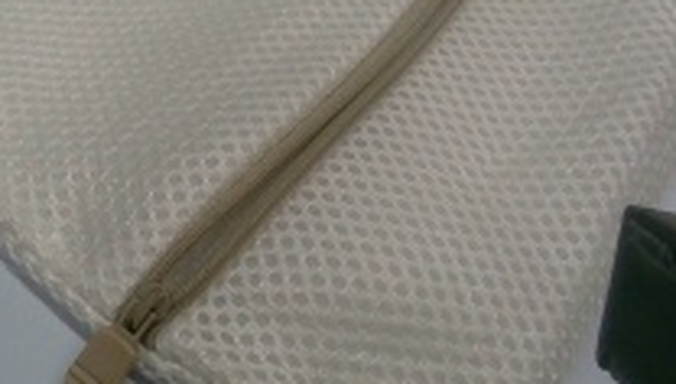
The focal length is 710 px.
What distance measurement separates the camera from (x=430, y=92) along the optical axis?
0.18 meters

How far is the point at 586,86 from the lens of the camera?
0.19m

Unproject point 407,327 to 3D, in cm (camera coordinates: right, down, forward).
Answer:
(1.4, 2.8, 15.2)

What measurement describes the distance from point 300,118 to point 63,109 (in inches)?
2.27

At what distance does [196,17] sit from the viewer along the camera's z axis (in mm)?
184

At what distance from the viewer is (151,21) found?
0.18 m

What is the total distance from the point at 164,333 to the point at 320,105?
68mm

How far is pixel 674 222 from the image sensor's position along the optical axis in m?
0.09

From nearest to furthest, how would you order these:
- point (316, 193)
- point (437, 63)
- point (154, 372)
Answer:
point (154, 372) < point (316, 193) < point (437, 63)

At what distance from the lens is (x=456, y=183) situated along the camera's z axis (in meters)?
0.17

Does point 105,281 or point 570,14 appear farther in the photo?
point 570,14

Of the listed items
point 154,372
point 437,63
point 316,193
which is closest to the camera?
point 154,372

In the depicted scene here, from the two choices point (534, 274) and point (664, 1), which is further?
point (664, 1)

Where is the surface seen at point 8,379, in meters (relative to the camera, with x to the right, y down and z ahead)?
(-0.067, 0.038, 0.134)

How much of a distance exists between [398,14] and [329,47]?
23 mm

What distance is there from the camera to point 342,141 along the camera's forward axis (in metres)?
0.17

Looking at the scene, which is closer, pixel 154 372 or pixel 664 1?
pixel 154 372

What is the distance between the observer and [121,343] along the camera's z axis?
0.450ft

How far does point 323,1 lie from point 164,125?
59mm

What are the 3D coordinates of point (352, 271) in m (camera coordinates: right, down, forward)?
(0.003, 0.017, 0.155)

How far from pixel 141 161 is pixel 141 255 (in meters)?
0.02

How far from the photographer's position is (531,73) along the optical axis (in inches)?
7.61
